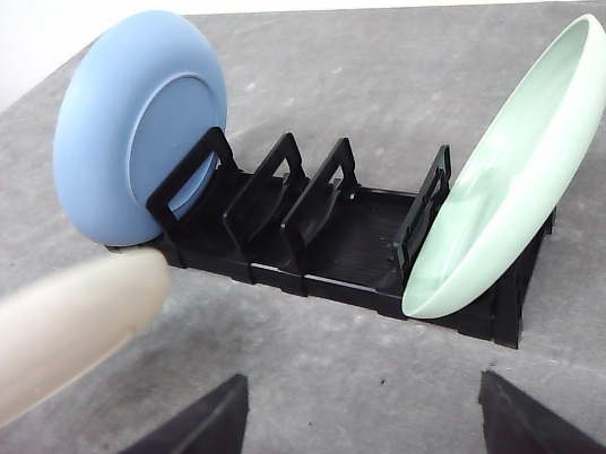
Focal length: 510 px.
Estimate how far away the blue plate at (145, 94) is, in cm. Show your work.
Real size: about 17.4 cm
Opposite edges: (74, 224), (193, 26)
Size in the image = sqrt((193 - 74)^2 + (224 - 26)^2) = 231 px
Distance from the camera = focal length * real size / size in the image = 510 * 17.4 / 231 = 38.4 cm
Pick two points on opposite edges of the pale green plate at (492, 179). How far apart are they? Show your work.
Real size: about 16.5 cm
Opposite edges: (425, 317), (605, 36)
Size in the image = sqrt((605 - 425)^2 + (317 - 36)^2) = 334 px
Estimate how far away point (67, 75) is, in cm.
84.0
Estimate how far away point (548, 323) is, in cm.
35.0
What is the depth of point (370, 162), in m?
0.509
